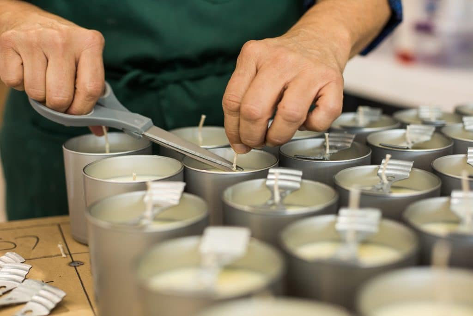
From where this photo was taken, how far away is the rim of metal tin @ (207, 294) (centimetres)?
About 49.0 cm
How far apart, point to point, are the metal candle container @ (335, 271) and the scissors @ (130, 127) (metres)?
About 0.274 m
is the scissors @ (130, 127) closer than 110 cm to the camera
Yep
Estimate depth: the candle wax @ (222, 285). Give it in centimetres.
About 54.2 cm
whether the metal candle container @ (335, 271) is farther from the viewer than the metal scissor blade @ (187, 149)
Nope
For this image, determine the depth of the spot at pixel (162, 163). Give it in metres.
About 0.720 m
